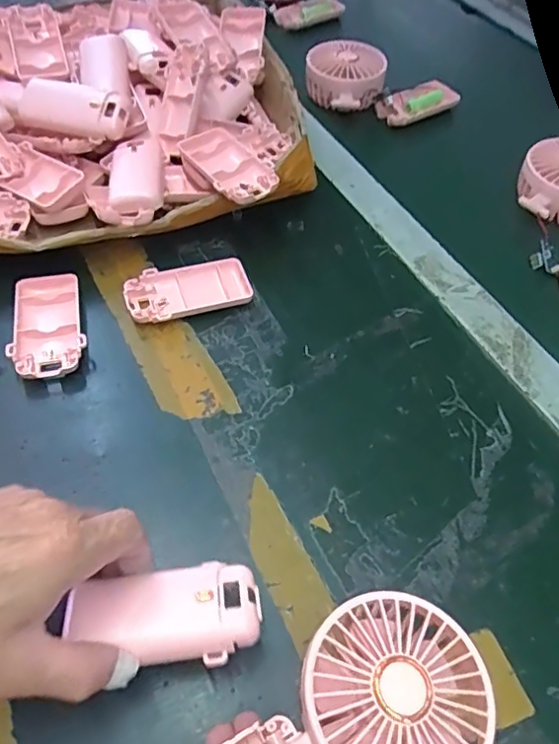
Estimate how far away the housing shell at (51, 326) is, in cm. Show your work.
Edges: (47, 275), (47, 379)
True span ≈ 7.6 cm
Span in pixels = 379 - 275 = 104 px
Focal length ≈ 570 px
Distance from the camera = focal length * true span / span in pixels = 570 * 7.6 / 104 = 41.7 cm
